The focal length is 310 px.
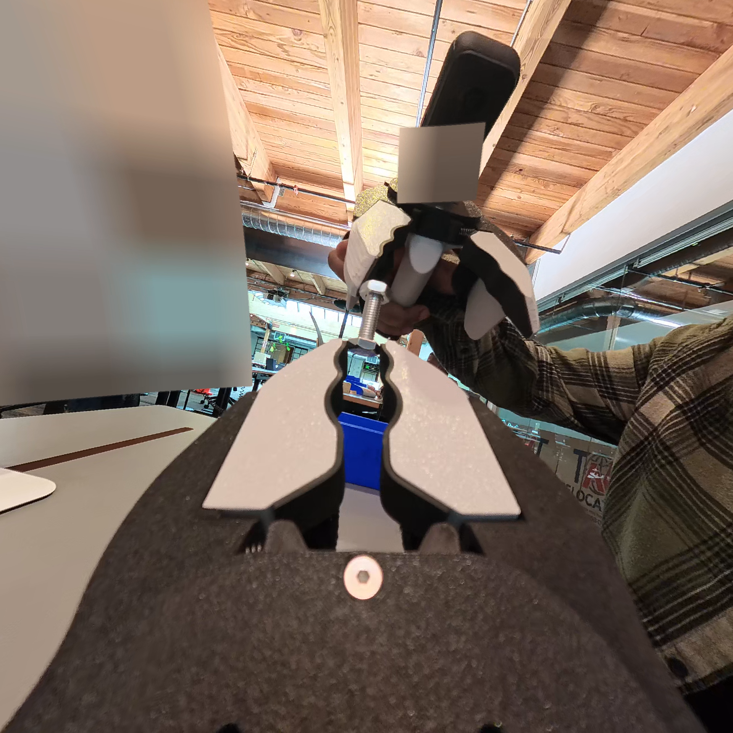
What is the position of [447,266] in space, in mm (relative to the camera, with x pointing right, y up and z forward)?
(66, 82, 252)

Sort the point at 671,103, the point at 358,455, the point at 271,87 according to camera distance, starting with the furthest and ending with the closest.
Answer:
the point at 271,87 > the point at 671,103 > the point at 358,455

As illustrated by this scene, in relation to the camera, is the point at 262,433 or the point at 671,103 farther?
the point at 671,103

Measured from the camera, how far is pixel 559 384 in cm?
40.7

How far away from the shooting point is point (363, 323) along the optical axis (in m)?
0.138

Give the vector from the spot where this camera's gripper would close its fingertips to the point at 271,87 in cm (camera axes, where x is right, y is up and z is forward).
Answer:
(-88.4, 259.6, 272.5)

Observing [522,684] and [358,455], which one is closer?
[522,684]

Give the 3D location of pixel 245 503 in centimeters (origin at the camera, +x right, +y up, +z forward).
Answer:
(-2.5, -2.8, 6.4)

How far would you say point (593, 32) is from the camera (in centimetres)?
195.2

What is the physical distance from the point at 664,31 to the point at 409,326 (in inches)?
122.96

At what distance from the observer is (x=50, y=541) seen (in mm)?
238

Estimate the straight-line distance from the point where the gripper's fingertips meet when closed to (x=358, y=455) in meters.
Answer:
0.444

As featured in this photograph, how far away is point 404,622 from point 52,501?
0.395 meters

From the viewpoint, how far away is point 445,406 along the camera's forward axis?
3.57 inches

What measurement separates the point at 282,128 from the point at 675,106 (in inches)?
133.74

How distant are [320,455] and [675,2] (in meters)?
3.199

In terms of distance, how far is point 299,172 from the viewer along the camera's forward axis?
3999mm

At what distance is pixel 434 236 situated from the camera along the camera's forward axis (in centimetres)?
22.3

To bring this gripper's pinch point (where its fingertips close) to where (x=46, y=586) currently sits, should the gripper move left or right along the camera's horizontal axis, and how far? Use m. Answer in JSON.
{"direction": "left", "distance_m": 0.206}

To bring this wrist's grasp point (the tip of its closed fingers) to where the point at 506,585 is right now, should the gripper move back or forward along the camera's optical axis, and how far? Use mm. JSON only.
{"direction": "back", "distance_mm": 95}

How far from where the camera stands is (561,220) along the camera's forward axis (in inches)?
134.53

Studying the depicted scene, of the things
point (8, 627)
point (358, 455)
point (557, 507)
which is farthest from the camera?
point (358, 455)

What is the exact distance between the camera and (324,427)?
82 mm

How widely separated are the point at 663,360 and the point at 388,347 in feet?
1.292

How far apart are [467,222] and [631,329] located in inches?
154.29

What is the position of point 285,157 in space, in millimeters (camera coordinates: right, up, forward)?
(-1002, 2581, 3797)

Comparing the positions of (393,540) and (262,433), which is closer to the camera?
(262,433)
